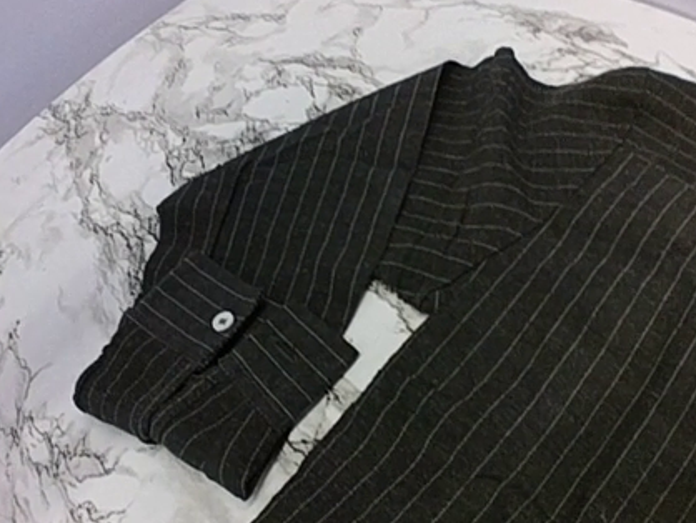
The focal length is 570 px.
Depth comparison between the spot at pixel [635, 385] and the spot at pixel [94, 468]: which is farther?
The spot at pixel [94, 468].

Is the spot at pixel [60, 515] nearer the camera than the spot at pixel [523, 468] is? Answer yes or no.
No.

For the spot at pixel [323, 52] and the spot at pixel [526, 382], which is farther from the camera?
The spot at pixel [323, 52].

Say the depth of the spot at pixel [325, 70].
Approximately 405 mm.

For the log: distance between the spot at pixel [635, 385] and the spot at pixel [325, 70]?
Approximately 303 mm.

